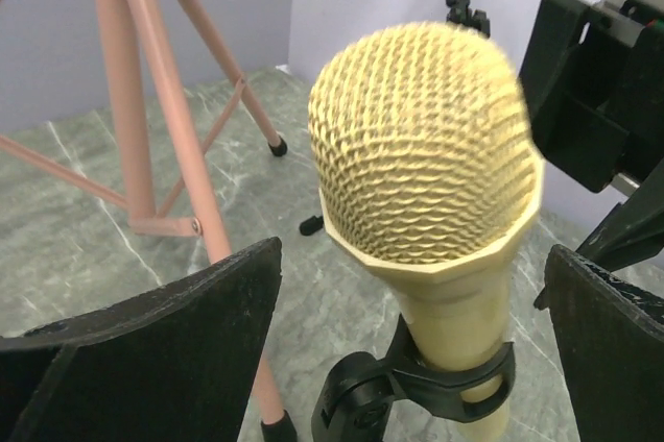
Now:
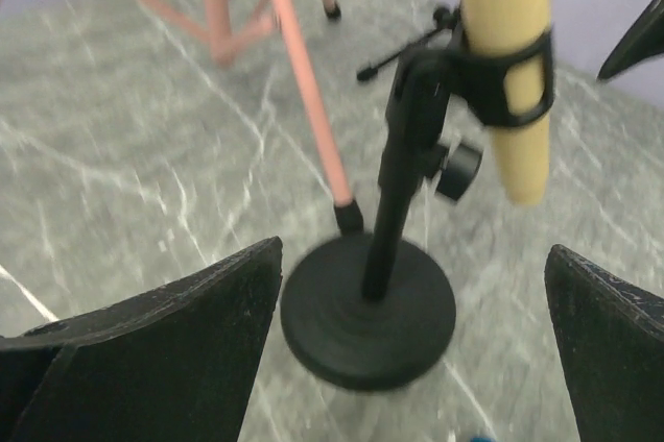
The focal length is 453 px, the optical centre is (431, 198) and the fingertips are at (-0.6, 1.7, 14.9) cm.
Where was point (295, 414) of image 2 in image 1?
out of view
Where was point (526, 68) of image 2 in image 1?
[483, 383]
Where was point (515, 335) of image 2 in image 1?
out of view
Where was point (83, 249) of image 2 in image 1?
out of view
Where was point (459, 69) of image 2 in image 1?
[405, 387]
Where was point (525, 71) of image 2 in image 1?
[482, 385]
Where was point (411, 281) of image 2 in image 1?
out of view
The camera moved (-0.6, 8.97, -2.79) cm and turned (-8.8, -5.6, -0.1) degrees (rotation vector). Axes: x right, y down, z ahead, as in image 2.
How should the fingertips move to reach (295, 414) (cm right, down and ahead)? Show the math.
Same point in image 1: out of view, so can't triangulate
Estimated depth ≈ 25.2 cm
Right of the camera = (x - centre x) · depth / focal length = (295 - 431) · 25.2 / 453 = -7.6 cm
Down from the camera = (y - centre y) · depth / focal length = (414 - 198) · 25.2 / 453 = 12.0 cm
Offset = (right, down, depth) - fingertips = (-7.6, 12.0, 25.2) - (-0.6, 1.7, 14.9) = (-7.0, 10.3, 10.3) cm
If I closed now, would that point be between the fingertips? no
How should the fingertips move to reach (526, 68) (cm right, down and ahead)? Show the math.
Same point in image 1: (483, 383)
Lens distortion: small
Corrected for the turn = (483, 383) rotated by (8.8, 5.6, 0.1) degrees = (525, 308)
Shift in y = 308 - 68 = 240 px
Pixels from centre = 308 - 198 = 110 px
Depth = (focal length · move down - pixels from centre · move ahead) / shift = (453 · 8.97 - 110 · (-2.79)) / 240 = (4063.41 - (-306.9)) / 240 = 4370.31 / 240 = 18.2 cm
Right of the camera = (x - centre x) · depth / focal length = (526 - 431) · 18.2 / 453 = 3.8 cm
Down from the camera = (y - centre y) · depth / focal length = (68 - 198) · 18.2 / 453 = -5.2 cm
Offset = (right, down, depth) - fingertips = (3.8, -5.2, 18.2) - (-0.6, 1.7, 14.9) = (4.4, -6.9, 3.3) cm
If I closed now, would that point be between the fingertips? no
